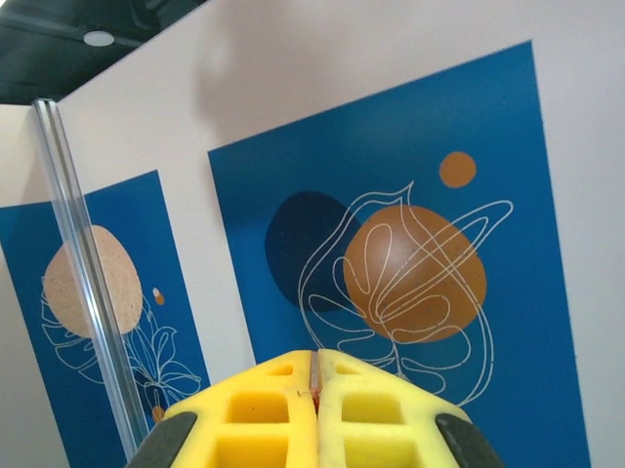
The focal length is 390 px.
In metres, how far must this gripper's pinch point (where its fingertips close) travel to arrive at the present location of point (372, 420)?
0.022

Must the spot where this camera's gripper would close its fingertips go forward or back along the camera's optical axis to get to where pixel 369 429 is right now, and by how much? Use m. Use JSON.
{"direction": "back", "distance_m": 0.034}

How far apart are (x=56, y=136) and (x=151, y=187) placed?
0.913 ft

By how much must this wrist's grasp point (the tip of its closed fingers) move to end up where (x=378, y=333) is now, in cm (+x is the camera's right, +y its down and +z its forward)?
(8.1, 8.8, 37.0)

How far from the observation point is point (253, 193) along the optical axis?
52.8 centimetres

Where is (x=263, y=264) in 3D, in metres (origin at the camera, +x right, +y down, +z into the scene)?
(-0.067, 0.043, 0.544)

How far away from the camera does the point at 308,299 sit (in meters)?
0.513

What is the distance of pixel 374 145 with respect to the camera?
0.419m

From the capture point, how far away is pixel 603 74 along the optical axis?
0.991 ft

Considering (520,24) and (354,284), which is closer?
(520,24)

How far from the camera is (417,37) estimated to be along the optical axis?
14.64 inches

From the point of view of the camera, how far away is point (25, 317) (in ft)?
2.296

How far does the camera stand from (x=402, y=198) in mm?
413

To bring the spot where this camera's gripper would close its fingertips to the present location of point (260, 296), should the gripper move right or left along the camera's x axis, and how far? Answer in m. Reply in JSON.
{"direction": "left", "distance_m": 0.075}

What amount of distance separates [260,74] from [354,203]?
0.205 metres

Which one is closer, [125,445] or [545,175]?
[545,175]

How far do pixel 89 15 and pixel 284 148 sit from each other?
3.524 meters

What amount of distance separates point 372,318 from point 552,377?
0.190 metres

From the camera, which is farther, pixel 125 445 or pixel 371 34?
pixel 125 445

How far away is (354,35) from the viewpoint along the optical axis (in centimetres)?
40.6

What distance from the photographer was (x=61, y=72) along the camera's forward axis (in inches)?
137.09

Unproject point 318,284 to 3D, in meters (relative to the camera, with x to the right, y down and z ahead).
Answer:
(0.011, 0.065, 0.498)

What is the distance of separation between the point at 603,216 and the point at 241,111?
1.363 feet

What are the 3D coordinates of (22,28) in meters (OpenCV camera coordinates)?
(-2.253, -1.611, 2.984)

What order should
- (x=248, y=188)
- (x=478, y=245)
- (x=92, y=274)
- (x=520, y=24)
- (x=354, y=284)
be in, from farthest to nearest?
(x=92, y=274), (x=248, y=188), (x=354, y=284), (x=478, y=245), (x=520, y=24)

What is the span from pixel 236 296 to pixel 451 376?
1.056 ft

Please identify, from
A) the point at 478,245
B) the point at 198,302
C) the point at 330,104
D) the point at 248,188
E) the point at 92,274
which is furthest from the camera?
the point at 92,274
